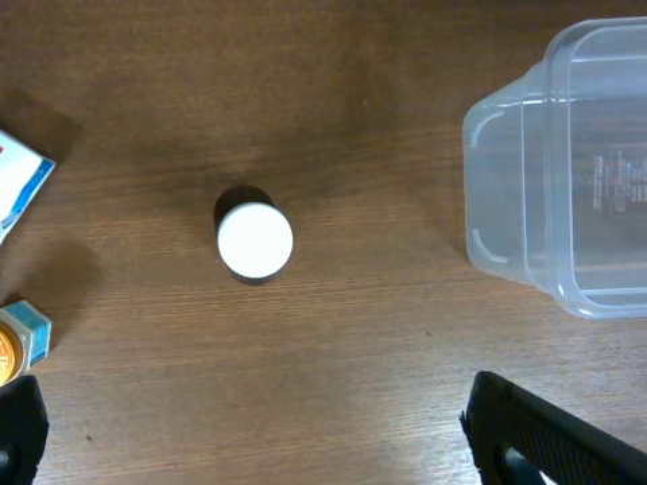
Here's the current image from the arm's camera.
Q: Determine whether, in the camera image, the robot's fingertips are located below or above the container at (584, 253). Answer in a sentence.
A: The robot's fingertips appear below the container at (584, 253) in the camera image.
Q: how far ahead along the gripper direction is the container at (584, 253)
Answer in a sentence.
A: Along where the gripper points, the separation between its tips and the container at (584, 253) is 195 millimetres.
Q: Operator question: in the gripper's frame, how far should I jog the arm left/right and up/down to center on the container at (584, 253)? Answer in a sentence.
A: To line the gripper up with the container at (584, 253) in its own frame, it should move 223 millimetres to the right and 65 millimetres down.
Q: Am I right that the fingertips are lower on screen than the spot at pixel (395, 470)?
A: No.
